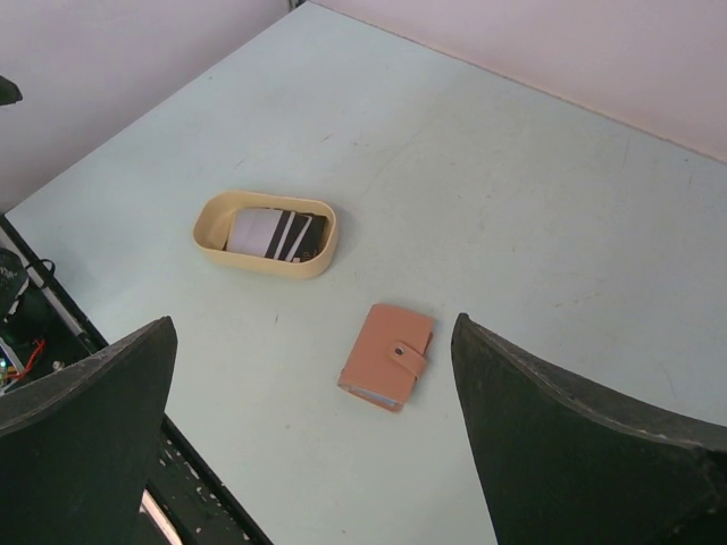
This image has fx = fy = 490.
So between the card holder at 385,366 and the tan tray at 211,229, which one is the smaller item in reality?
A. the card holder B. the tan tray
A
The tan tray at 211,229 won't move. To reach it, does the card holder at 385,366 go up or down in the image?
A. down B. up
B
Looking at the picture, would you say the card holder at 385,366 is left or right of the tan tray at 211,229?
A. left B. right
B
